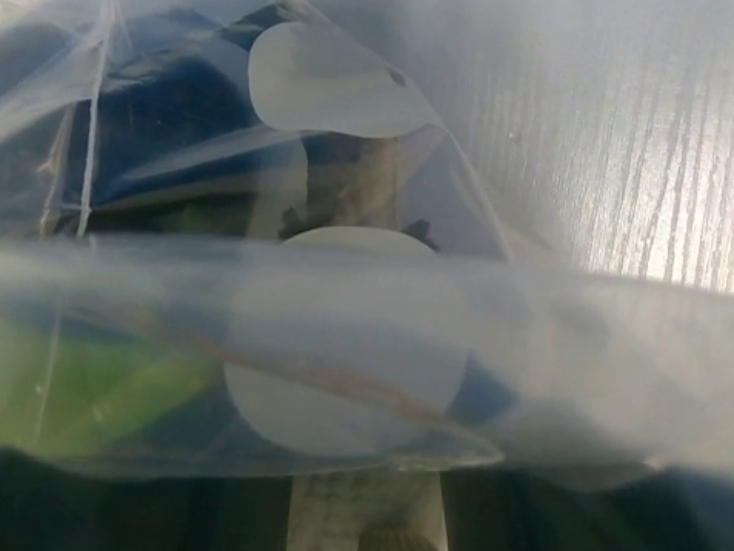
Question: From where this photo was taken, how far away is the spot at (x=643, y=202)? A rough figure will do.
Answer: 138mm

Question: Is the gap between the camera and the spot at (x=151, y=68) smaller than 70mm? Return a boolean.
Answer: false

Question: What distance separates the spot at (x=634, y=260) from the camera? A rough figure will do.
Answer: 142mm

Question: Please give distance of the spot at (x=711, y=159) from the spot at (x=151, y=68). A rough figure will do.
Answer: 126mm

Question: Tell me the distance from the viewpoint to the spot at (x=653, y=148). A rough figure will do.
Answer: 135mm

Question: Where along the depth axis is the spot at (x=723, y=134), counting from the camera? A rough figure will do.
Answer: 131mm

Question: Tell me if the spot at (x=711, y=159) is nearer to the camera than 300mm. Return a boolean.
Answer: true

